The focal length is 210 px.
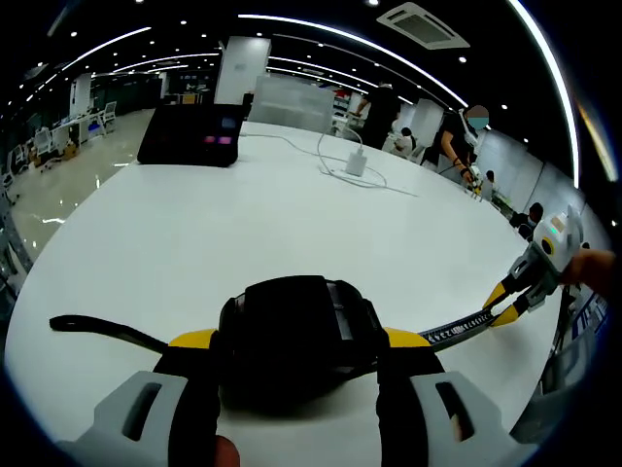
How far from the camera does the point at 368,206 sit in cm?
36.9

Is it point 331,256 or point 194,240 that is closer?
point 194,240

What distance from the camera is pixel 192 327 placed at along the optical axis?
13.2 cm

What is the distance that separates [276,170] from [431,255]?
0.332 m

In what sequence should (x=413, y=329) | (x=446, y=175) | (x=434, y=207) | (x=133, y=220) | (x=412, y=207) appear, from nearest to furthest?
(x=413, y=329) < (x=133, y=220) < (x=412, y=207) < (x=434, y=207) < (x=446, y=175)

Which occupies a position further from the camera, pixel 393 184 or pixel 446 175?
pixel 446 175

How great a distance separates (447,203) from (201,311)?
29.72 inches

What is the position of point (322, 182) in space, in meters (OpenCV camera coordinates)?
(0.033, -0.108, 0.407)

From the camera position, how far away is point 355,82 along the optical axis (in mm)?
4886

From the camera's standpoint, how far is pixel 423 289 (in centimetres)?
22.4

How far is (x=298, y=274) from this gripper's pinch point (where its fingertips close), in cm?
9.2

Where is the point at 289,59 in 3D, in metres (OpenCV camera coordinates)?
(-0.472, -5.012, 4.252)

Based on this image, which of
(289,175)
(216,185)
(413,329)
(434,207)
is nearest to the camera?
(413,329)

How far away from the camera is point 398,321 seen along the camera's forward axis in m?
0.180

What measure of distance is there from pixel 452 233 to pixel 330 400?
0.455 m

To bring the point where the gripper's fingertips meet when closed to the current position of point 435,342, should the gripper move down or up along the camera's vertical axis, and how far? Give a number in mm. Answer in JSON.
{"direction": "down", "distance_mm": 46}

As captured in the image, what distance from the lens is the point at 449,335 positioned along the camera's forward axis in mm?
160

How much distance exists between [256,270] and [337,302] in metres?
0.128

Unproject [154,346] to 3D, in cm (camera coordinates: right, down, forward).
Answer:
(-10.9, 8.0, 10.1)

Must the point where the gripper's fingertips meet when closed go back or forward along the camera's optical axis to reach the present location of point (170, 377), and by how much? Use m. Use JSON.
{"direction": "back", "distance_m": 0.064}

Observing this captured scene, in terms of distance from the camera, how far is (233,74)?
3.625m

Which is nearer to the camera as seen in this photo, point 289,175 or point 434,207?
point 289,175

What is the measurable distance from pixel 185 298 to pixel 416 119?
23.005 ft

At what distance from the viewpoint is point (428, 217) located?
1.388ft

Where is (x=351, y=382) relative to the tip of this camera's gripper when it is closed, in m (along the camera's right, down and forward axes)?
(0.032, 0.055, 0.011)

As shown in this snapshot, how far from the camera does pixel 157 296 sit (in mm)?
142

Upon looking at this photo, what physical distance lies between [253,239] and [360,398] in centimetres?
19.2
